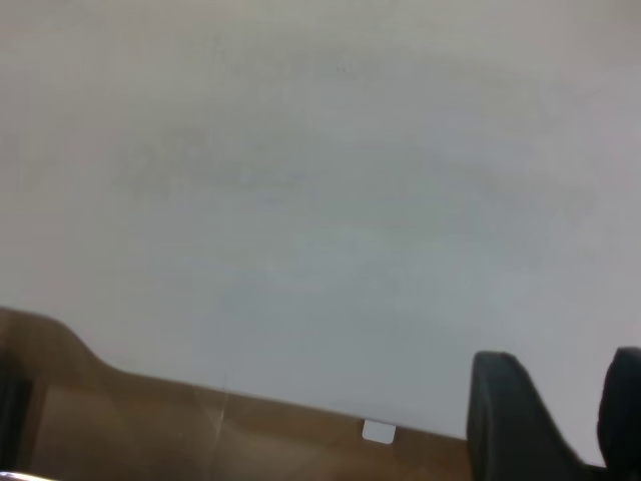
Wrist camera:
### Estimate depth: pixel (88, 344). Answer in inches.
15.7 in

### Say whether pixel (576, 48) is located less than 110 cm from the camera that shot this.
yes

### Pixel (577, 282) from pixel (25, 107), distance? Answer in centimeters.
41.1 cm

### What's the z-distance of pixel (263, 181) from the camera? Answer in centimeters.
43.6 cm

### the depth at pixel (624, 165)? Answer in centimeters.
44.8 cm

